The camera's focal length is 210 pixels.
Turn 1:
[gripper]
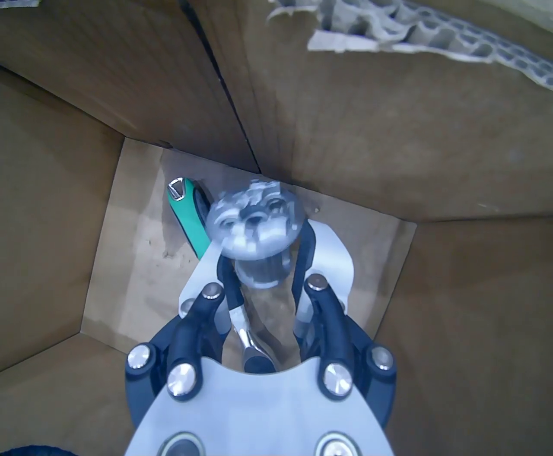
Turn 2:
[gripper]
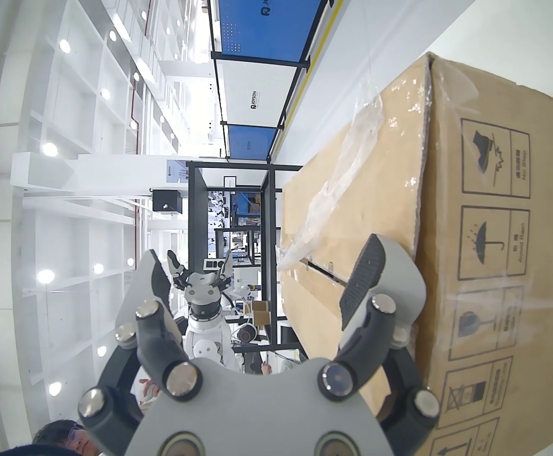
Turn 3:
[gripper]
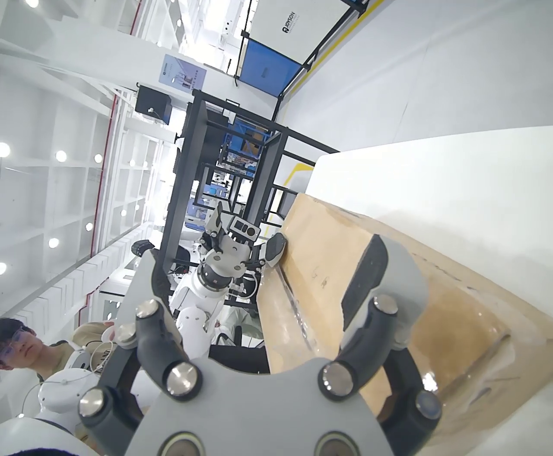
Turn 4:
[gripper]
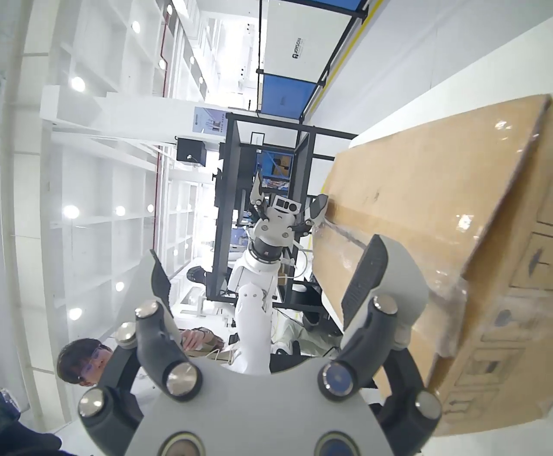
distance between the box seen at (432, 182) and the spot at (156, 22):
576.4 cm
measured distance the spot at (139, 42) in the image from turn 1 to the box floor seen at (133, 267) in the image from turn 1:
20.1 cm
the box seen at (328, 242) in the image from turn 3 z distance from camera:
23.0 cm
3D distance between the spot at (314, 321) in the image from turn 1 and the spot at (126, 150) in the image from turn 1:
23.4 cm
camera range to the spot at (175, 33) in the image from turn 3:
384.0 cm
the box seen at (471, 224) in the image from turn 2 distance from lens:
8.8 cm
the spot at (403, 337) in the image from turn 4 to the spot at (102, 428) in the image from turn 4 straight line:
9.8 cm
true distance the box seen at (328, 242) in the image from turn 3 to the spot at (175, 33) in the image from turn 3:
571.9 cm
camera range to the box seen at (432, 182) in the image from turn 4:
15.7 cm
